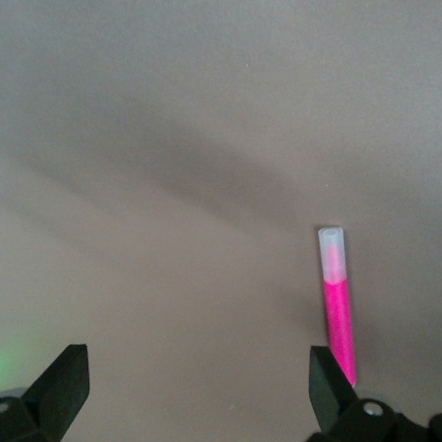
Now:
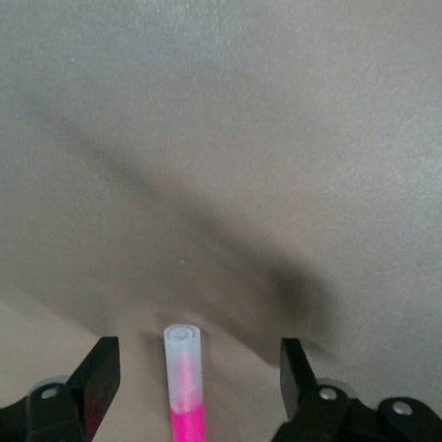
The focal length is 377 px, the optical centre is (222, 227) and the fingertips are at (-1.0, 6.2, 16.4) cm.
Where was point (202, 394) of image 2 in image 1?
[346, 272]
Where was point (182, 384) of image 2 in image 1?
[333, 265]
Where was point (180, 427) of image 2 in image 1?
[333, 295]
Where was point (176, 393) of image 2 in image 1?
[329, 269]
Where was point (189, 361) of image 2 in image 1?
[340, 252]
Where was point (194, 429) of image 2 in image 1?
[342, 297]
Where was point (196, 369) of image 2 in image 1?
[341, 256]
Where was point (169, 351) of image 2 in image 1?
[322, 243]
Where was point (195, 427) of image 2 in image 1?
[343, 296]
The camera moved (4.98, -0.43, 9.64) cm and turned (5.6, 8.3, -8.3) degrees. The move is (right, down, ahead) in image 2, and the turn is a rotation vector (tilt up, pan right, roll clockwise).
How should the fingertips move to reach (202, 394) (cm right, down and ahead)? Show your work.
Same point in image 1: (346, 272)
Lens distortion: small
Corrected for the turn = (346, 272) rotated by (-5.6, -8.3, 8.3) degrees = (279, 321)
Disparity in x = 279 - 202 = 77 px
Pixels from centre = 279 - 222 = 57 px
Depth = (focal length · move right - pixels from centre · move ahead) / disparity = (377 · 4.98 - 57 · 9.64) / 77 = (1877.46 - 549.48) / 77 = 1327.98 / 77 = 17.2 cm
Right of the camera = (x - centre x) · depth / focal length = (202 - 222) · 17.2 / 377 = -0.9 cm
Down from the camera = (y - centre y) · depth / focal length = (394 - 227) · 17.2 / 377 = 7.6 cm
From the fingertips = (right, down, depth) - fingertips = (-0.9, 7.6, 17.2) - (-1.0, 6.2, 16.4) = (0.1, 1.4, 0.8) cm
Is that point where the fingertips would close? maybe
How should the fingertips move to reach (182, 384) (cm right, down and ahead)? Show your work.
Same point in image 1: (333, 265)
Lens distortion: small
Corrected for the turn = (333, 265) rotated by (-5.6, -8.3, 8.3) degrees = (268, 313)
Disparity in x = 268 - 182 = 86 px
Pixels from centre = 268 - 222 = 46 px
Depth = (focal length · move right - pixels from centre · move ahead) / disparity = (377 · 4.98 - 46 · 9.64) / 86 = (1877.46 - 443.44) / 86 = 1434.02 / 86 = 16.7 cm
Right of the camera = (x - centre x) · depth / focal length = (182 - 222) · 16.7 / 377 = -1.8 cm
Down from the camera = (y - centre y) · depth / focal length = (384 - 227) · 16.7 / 377 = 7.0 cm
From the fingertips = (right, down, depth) - fingertips = (-1.8, 7.0, 16.7) - (-1.0, 6.2, 16.4) = (-0.8, 0.8, 0.3) cm
Is that point where the fingertips would close? yes
